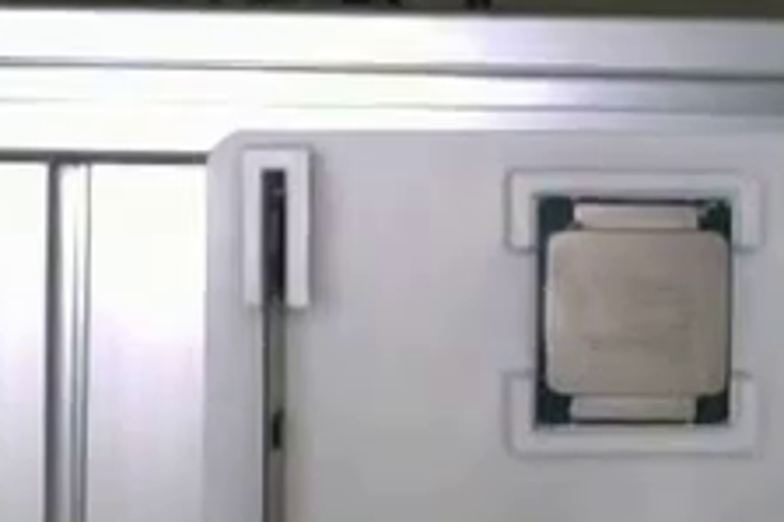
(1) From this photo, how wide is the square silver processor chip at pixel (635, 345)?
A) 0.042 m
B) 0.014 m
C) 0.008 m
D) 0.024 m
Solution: A)
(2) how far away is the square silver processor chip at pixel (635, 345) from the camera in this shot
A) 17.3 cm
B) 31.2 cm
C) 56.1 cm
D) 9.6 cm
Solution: B)
